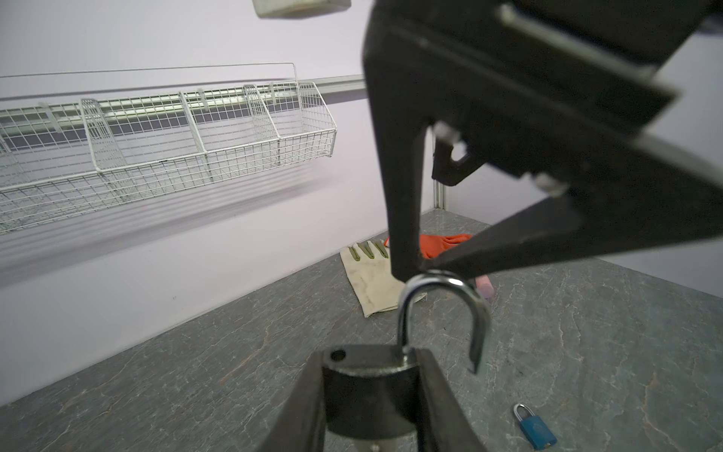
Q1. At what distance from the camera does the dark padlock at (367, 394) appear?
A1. About 7.9 cm from the camera.

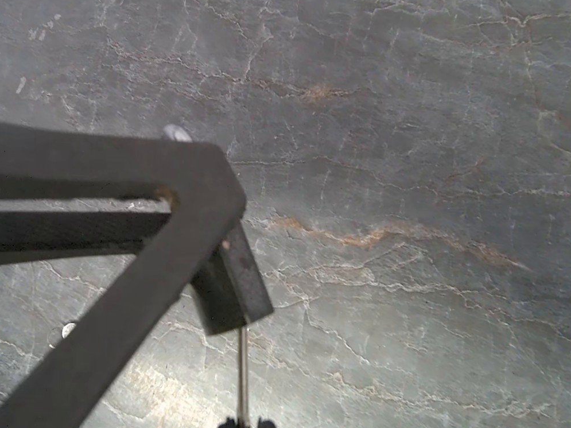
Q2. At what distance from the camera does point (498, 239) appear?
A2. About 28.4 cm from the camera.

